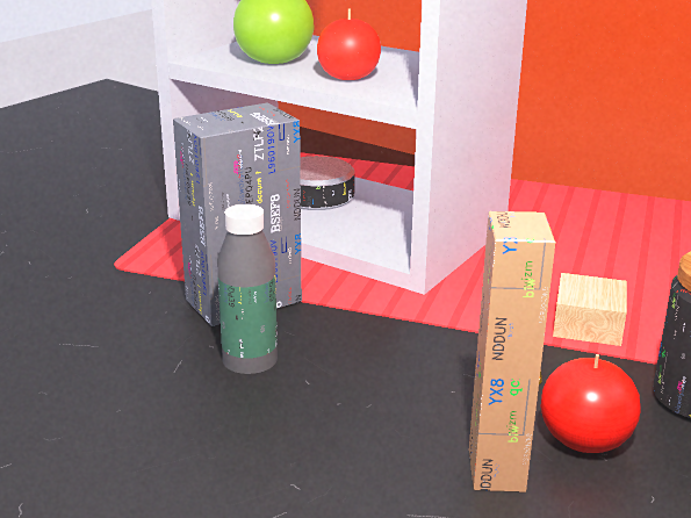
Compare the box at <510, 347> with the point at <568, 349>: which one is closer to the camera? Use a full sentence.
Of the box at <510, 347> and the point at <568, 349>, the lower depth value goes to the box at <510, 347>.

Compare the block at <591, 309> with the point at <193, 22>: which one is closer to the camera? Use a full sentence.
Of the block at <591, 309> and the point at <193, 22>, the lower depth value goes to the block at <591, 309>.

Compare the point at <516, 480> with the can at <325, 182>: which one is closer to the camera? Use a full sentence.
Of the point at <516, 480> and the can at <325, 182>, the lower depth value goes to the point at <516, 480>.

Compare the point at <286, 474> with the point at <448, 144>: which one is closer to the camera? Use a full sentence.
Of the point at <286, 474> and the point at <448, 144>, the lower depth value goes to the point at <286, 474>.

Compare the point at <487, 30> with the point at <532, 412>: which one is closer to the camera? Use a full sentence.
Of the point at <487, 30> and the point at <532, 412>, the lower depth value goes to the point at <532, 412>.

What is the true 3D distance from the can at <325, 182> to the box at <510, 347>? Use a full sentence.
The vector from the can at <325, 182> to the box at <510, 347> has a length of 46.1 centimeters.

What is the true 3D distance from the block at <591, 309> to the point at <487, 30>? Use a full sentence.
The vector from the block at <591, 309> to the point at <487, 30> has a length of 27.1 centimeters.

